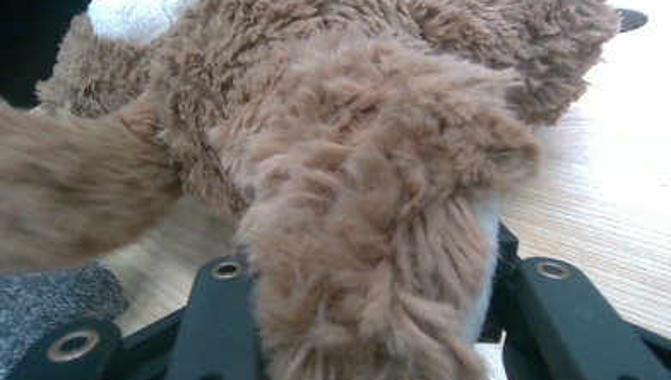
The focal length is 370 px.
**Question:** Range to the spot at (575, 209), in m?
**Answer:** 0.172 m

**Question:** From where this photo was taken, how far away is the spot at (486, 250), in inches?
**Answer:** 2.7 in

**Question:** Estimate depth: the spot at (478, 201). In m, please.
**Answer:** 0.069 m

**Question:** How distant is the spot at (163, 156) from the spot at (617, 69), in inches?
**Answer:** 11.1 in

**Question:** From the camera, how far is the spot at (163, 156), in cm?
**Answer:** 14.3 cm

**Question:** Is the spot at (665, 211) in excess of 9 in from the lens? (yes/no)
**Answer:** No

